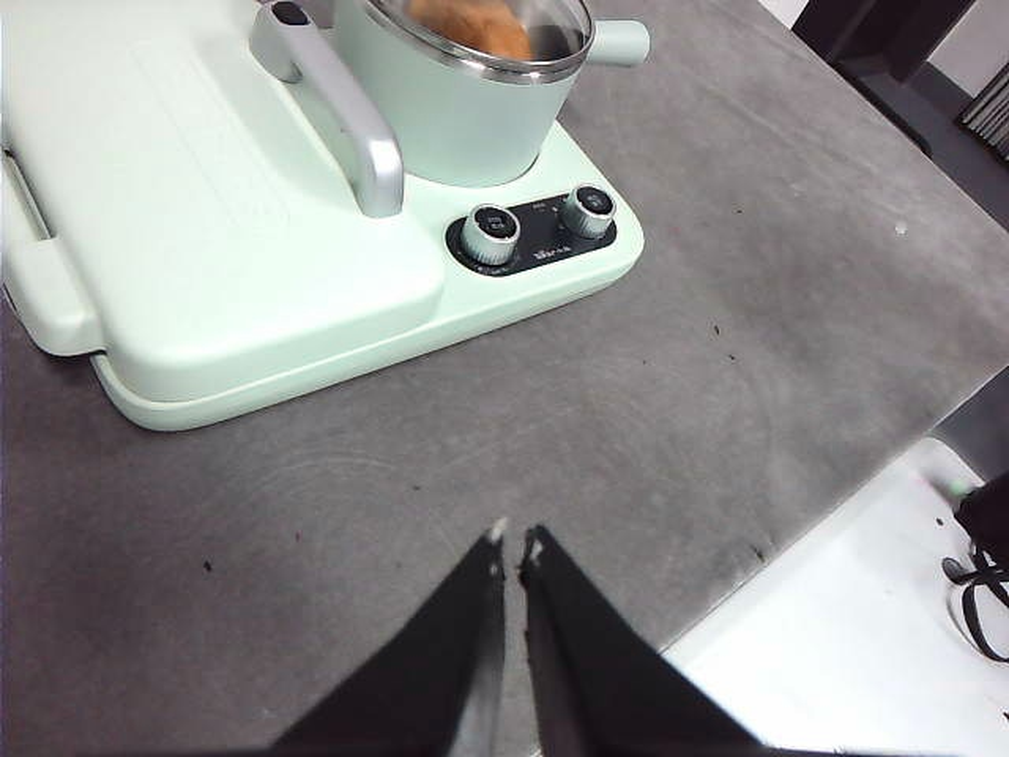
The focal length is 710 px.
Could you estimate the x, y, z coordinates of the orange-brown potato relative to the camera? I'd like them in m, and the axes are x right, y up, z forward.
(-0.021, 0.212, 0.430)
x, y, z in m of the knob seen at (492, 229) relative to the camera (x right, y up, z forward)?
(-0.014, 0.089, 0.423)
